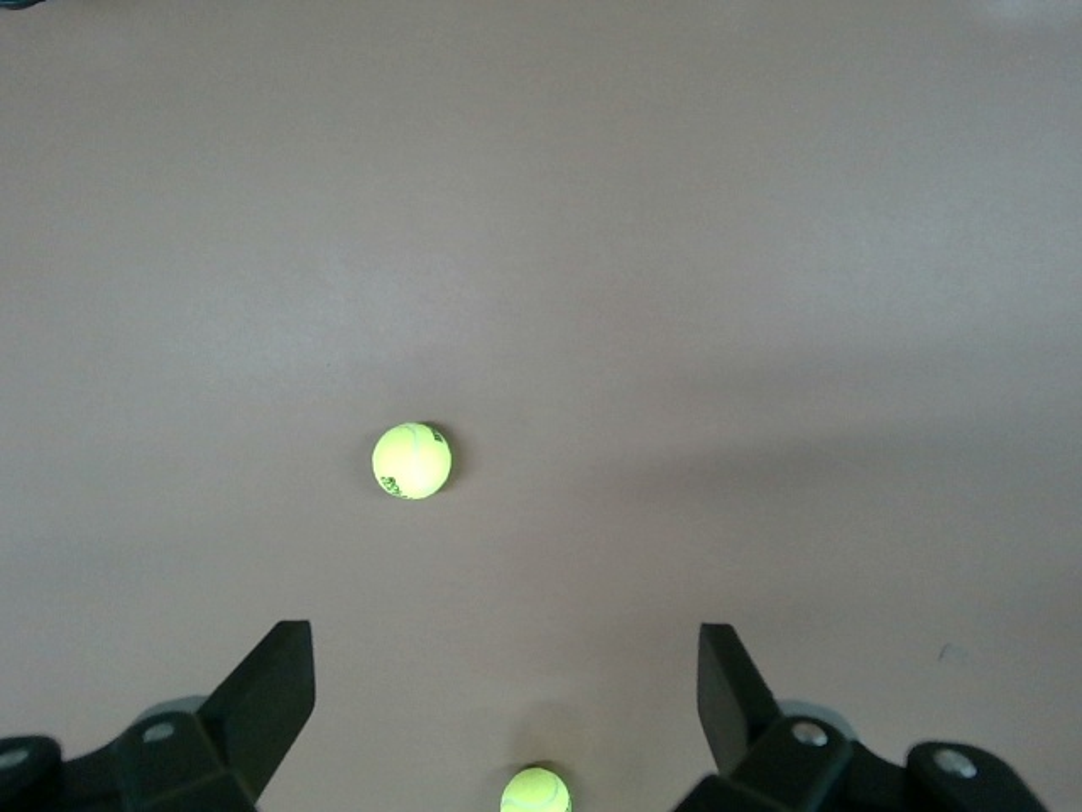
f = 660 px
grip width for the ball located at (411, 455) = 3 inches.
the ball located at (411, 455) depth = 23 inches.
